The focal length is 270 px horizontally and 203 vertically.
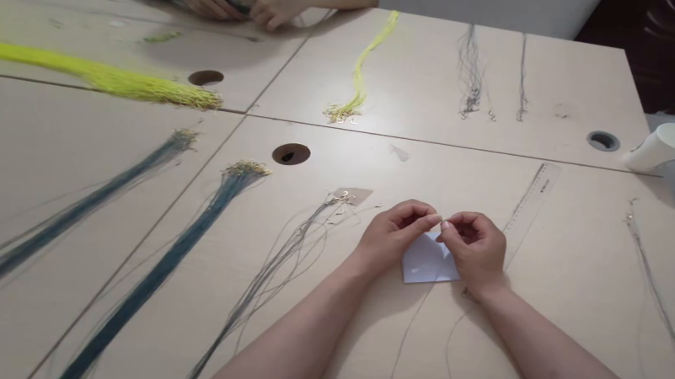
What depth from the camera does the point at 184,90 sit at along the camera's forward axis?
0.56 meters

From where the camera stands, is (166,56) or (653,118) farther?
(653,118)

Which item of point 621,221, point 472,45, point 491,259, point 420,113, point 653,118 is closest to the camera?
point 491,259

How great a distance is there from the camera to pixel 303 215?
0.38 m

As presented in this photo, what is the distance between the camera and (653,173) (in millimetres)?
306

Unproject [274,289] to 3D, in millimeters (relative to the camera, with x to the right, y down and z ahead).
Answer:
(-68, 153, 333)

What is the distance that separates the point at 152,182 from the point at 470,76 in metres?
0.57

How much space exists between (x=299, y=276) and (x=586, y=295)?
359 mm

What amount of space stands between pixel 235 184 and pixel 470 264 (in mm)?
341

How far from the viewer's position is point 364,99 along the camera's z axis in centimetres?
50.3

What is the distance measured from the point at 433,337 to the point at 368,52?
665mm

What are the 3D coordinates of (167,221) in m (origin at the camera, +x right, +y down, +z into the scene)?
(-0.196, 0.058, 0.418)

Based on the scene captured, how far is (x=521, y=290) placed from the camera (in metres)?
0.26

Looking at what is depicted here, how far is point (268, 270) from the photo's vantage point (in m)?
0.35

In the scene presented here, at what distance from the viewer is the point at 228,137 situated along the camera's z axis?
0.49 m

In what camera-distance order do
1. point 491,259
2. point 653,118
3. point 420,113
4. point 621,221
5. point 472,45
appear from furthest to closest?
1. point 653,118
2. point 472,45
3. point 420,113
4. point 621,221
5. point 491,259

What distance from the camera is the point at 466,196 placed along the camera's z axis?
0.34 metres

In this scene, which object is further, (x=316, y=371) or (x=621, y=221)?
(x=621, y=221)

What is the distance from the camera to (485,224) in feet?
0.81

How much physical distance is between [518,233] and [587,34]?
5.638 ft

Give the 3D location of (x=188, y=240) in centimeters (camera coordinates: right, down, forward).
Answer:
(-16.7, 8.6, 39.5)

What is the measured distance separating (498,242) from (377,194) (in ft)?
0.63

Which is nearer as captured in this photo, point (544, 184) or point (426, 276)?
point (426, 276)
